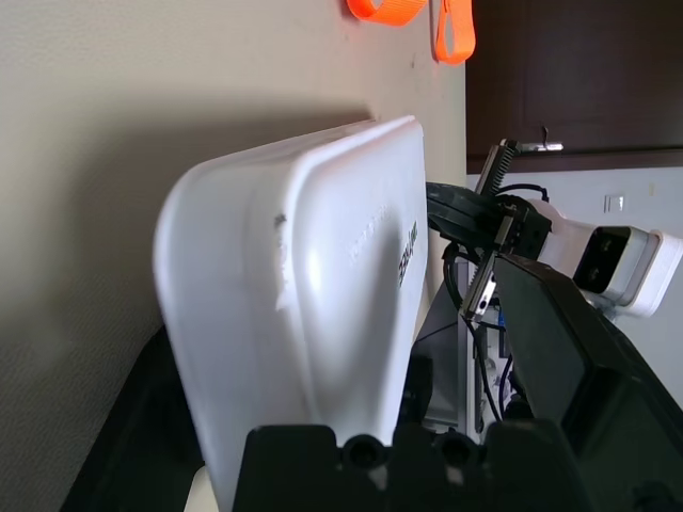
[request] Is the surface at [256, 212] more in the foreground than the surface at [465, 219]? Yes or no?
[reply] yes
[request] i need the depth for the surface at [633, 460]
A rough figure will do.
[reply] 7 centimetres
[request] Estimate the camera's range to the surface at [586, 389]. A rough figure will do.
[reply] 7 centimetres
